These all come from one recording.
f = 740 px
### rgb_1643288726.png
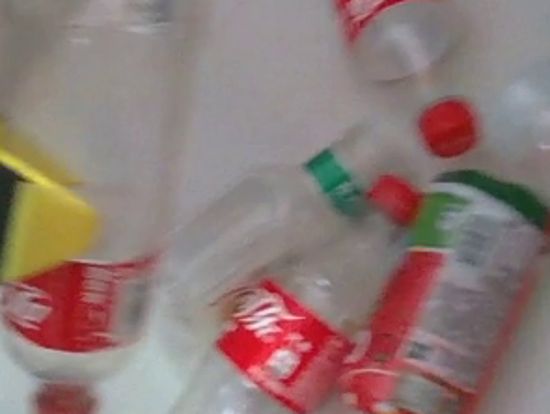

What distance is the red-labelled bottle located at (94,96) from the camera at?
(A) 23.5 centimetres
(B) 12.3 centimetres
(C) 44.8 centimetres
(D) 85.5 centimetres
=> A
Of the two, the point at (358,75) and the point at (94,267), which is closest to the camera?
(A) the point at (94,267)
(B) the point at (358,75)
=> A
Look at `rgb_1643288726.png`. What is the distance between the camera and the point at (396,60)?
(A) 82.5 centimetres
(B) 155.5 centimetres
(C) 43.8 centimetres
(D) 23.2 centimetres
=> C
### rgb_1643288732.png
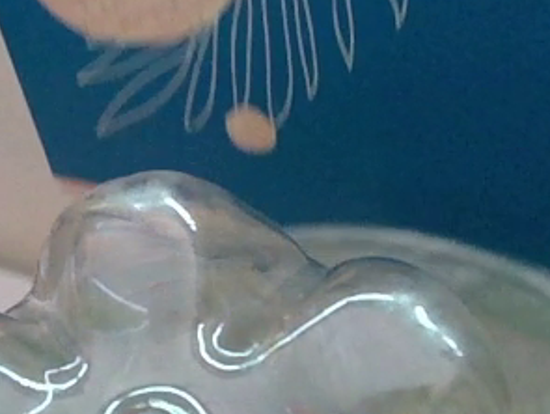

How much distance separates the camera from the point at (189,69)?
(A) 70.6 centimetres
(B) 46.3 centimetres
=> B
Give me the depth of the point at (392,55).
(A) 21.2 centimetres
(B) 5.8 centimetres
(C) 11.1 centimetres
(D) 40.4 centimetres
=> D
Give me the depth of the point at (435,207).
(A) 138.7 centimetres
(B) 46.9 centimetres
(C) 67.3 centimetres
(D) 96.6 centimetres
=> B
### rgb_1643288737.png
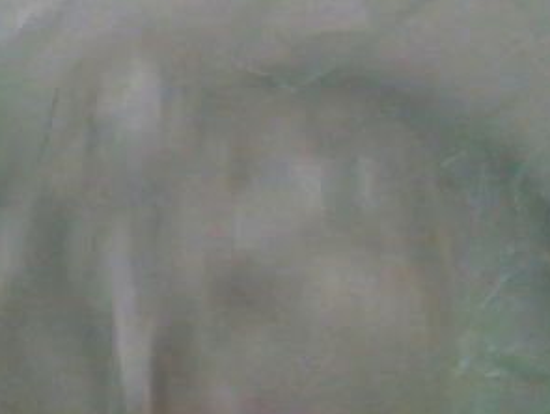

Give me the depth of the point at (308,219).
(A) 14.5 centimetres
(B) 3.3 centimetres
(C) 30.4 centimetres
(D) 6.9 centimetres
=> C
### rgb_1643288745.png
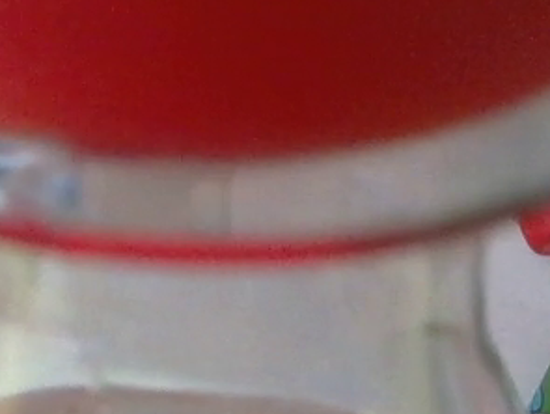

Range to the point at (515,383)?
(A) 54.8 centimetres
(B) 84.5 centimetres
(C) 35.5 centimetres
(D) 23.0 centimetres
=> C
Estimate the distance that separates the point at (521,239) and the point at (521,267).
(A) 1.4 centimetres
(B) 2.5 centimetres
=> A
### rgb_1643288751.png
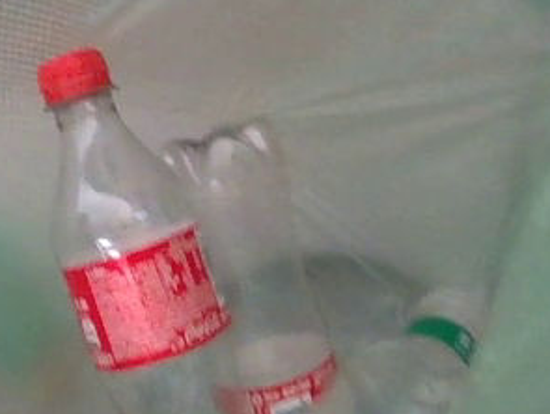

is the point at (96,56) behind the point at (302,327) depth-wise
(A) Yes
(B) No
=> B
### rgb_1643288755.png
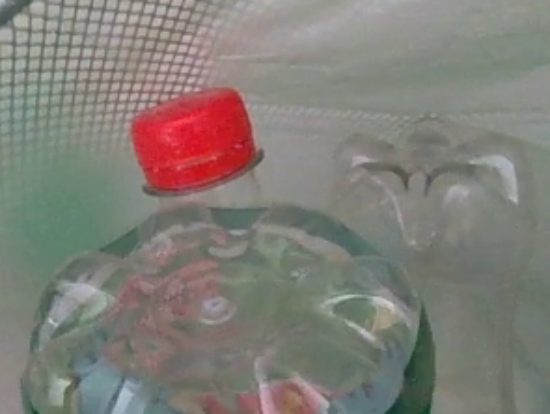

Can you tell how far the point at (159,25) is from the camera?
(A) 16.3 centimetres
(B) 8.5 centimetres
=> A
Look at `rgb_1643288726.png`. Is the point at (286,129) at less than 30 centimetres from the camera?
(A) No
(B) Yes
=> A
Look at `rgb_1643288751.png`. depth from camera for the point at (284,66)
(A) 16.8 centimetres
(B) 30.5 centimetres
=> B
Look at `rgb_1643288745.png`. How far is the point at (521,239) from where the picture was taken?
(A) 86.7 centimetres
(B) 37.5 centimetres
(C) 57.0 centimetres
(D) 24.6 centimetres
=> B
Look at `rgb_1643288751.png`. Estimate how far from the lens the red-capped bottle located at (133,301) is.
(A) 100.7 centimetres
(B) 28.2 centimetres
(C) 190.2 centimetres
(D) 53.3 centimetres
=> B
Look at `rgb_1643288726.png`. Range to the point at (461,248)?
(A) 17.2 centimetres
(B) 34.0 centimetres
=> B
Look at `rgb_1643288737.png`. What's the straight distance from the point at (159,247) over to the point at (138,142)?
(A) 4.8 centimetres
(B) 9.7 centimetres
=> A
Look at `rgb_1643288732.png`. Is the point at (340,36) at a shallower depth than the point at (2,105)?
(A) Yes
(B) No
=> A
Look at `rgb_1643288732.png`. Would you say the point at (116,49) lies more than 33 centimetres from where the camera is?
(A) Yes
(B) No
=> A
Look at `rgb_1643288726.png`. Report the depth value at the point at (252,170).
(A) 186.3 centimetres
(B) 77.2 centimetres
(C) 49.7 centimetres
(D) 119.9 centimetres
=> C
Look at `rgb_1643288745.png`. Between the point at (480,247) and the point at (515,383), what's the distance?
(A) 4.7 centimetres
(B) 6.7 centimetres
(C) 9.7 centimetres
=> B
